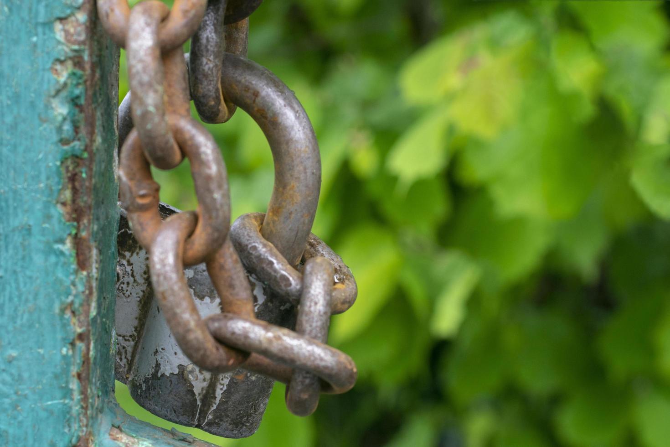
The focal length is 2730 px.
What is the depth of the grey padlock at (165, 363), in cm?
67.9
